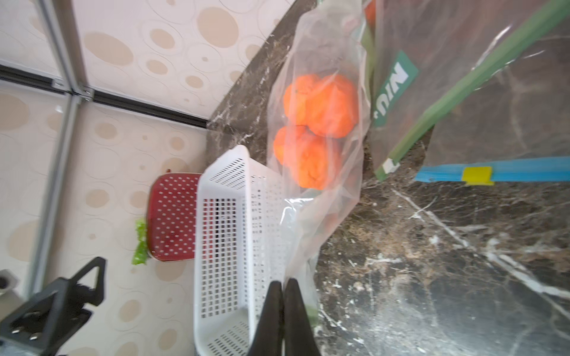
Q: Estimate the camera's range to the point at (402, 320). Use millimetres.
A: 217 mm
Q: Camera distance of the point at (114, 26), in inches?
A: 19.4 in
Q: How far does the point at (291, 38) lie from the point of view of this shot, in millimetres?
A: 421 mm
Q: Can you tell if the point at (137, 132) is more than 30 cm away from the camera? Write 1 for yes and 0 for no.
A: 1
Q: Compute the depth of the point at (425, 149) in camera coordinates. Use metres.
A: 0.212 m
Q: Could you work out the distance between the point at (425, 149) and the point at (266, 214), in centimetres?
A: 22.8 cm
